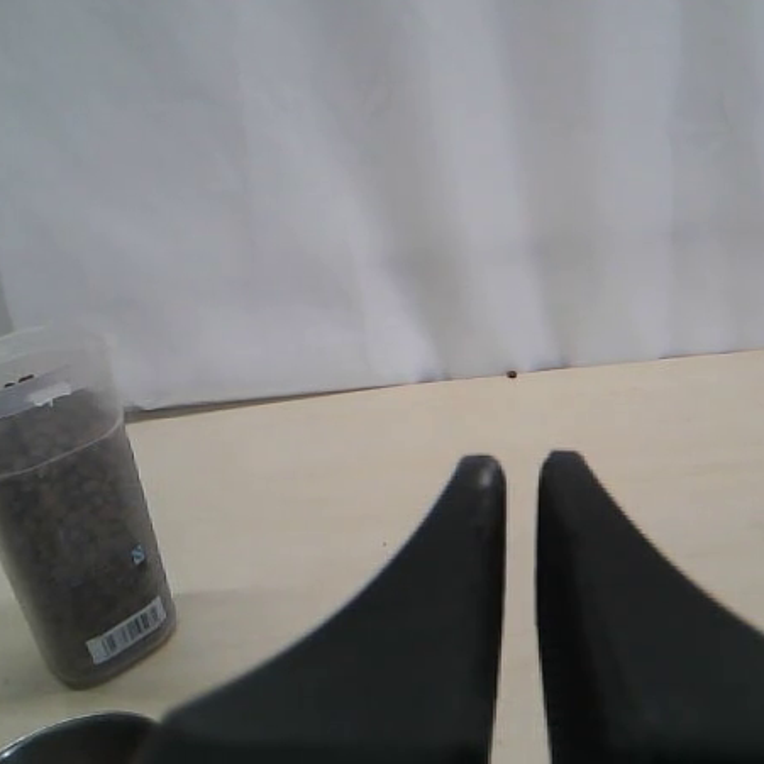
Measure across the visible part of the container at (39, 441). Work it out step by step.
Real span ≈ 18.1 cm
Edges: (10, 336), (106, 680)
Span in pixels = sqrt((106 - 10)^2 + (680 - 336)^2) = 357 px
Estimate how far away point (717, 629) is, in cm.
7.2
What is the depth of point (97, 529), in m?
0.407
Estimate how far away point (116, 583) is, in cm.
42.1
